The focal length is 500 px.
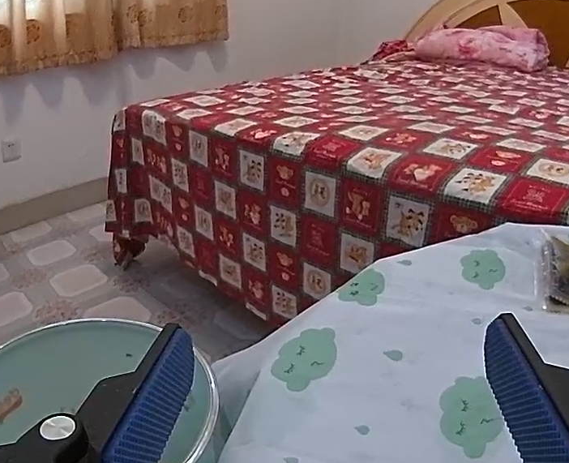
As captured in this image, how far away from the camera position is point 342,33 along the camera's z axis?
317.3cm

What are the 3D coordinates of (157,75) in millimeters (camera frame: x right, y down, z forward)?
(-655, -776, 2400)

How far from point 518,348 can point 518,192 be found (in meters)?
0.65

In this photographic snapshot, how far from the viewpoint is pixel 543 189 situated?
0.66 meters

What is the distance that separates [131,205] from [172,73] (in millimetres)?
1158

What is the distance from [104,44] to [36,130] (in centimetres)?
49.6

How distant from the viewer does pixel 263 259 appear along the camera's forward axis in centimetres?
112.8

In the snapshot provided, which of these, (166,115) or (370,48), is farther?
(370,48)

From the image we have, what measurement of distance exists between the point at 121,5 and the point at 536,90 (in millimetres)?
1786

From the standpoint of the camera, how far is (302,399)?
0.31 m

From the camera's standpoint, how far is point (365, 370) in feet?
1.11

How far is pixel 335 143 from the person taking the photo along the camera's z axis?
91.4 cm

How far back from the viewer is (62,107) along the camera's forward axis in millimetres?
2097

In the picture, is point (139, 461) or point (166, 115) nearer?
point (139, 461)

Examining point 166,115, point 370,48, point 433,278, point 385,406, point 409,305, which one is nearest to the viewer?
point 385,406

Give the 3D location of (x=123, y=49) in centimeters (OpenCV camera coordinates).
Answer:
(-75.9, -82.2, 212.7)

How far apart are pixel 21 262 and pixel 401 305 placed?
181.2 cm

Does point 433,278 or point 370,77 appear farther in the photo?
point 370,77

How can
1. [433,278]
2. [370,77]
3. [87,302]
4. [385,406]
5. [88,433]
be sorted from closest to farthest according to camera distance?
1. [88,433]
2. [385,406]
3. [433,278]
4. [87,302]
5. [370,77]

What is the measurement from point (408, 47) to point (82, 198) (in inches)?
70.20

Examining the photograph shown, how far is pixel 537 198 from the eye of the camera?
2.113ft

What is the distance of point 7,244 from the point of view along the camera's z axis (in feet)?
6.37

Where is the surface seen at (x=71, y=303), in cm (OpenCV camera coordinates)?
(-70.5, 24.4, 154.2)
